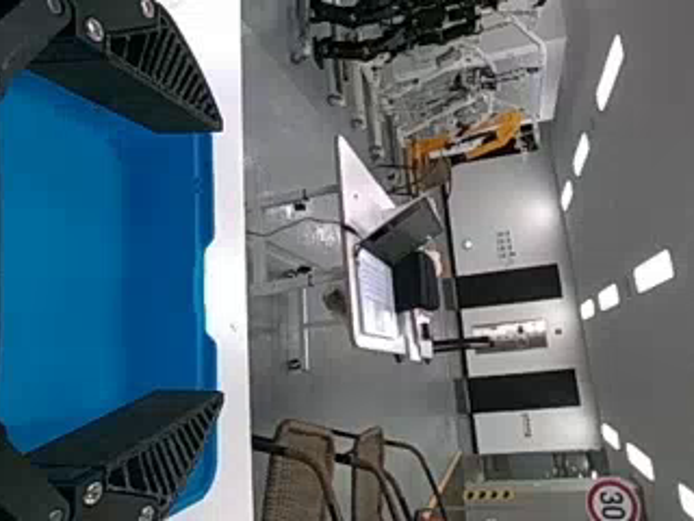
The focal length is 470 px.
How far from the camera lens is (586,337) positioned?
7.863 m

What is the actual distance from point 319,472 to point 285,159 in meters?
1.993

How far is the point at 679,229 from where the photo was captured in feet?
12.910

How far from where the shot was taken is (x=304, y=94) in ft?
10.549

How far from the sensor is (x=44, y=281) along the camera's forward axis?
0.348 m

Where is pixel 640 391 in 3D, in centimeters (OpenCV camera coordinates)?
(380.7, 170.7, 573.5)

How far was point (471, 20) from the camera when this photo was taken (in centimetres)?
310.4

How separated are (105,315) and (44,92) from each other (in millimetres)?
173

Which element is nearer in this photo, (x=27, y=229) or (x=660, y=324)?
(x=27, y=229)

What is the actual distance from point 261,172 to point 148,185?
2127 millimetres

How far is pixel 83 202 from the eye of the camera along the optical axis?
38.8cm

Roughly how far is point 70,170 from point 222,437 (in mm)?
305

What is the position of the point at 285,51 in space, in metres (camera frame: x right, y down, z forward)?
(-0.385, -1.329, 3.022)

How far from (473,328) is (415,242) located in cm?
701.5

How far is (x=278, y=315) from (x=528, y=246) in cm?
645.0

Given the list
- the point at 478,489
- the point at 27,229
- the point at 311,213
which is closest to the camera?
the point at 27,229

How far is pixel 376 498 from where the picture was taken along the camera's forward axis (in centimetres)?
178.8

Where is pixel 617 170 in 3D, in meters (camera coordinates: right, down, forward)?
(3.281, -1.098, 5.405)

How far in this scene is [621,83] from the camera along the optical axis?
15.887 ft

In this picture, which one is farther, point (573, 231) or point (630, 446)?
point (573, 231)

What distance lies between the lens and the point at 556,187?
7.705 m

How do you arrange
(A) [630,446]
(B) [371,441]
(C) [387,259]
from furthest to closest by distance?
1. (A) [630,446]
2. (B) [371,441]
3. (C) [387,259]

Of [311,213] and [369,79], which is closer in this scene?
[311,213]
